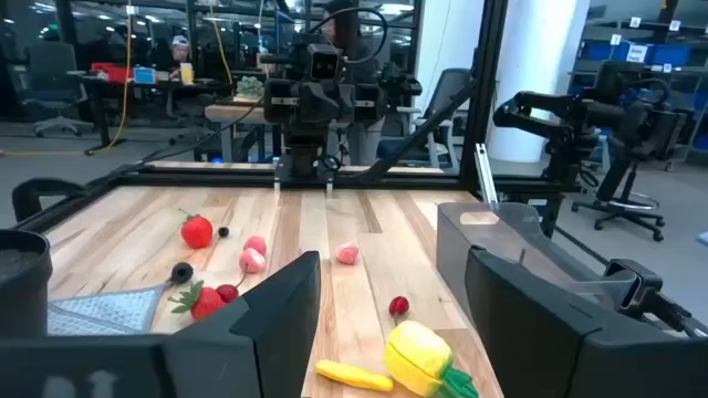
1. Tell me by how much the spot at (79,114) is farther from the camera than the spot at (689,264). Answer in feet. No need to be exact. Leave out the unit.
5
